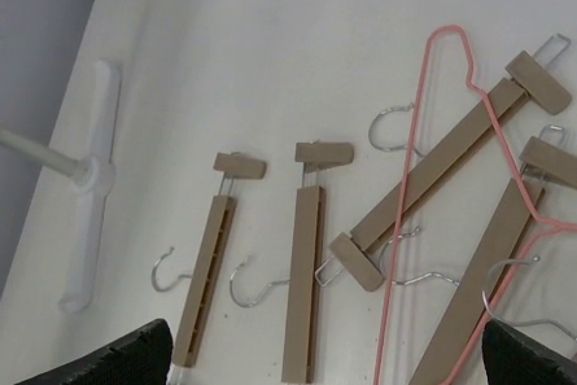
Prompt: Which side edge of the image is the wooden bar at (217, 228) not nearer to than the silver hook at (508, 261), right or left?
[A] right [B] left
Response: A

Prompt: Would at least one of these be false in the camera view: 'the silver hook is right of the gripper', 'the gripper is left of the silver hook'?
[A] yes [B] no
Response: B

